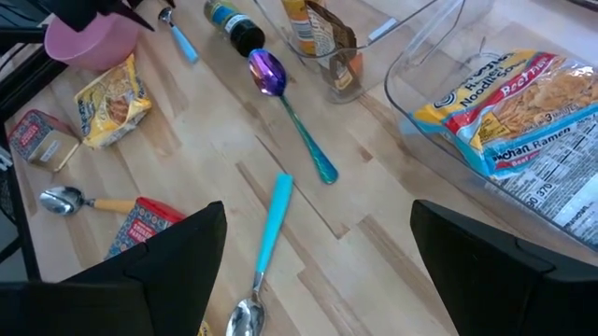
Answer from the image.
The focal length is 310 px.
- To fix the centring error on the ramen noodle packet at 524,102, should the camera be rotated right or left?
= right
- Shifting the gripper to the camera's left: is that moving closer to the ramen noodle packet at 524,102?
= no
